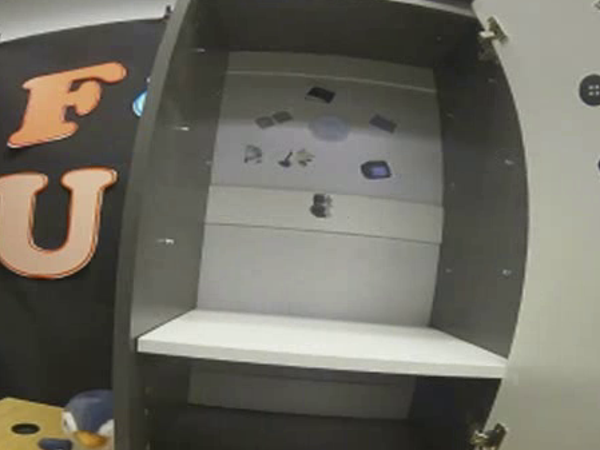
Prompt: I wonder if pixel x=428, y=95 is further away from the camera than pixel x=183, y=95.
Response: yes

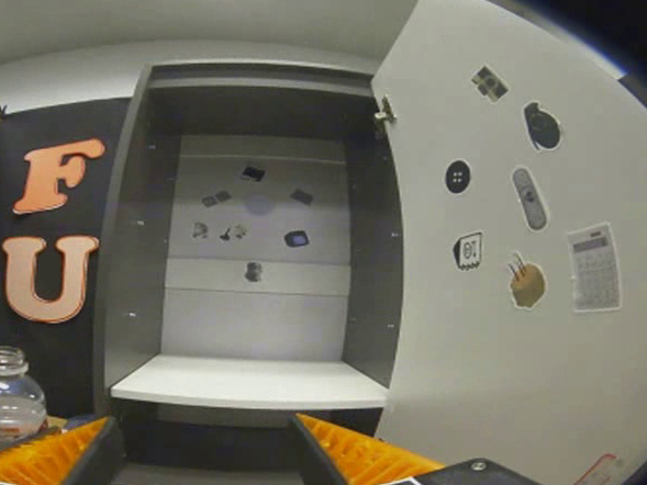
Prompt: I wonder if the cabinet at pixel x=254, y=248 is further away from the camera than the white shelf at pixel x=254, y=382.
Response: yes

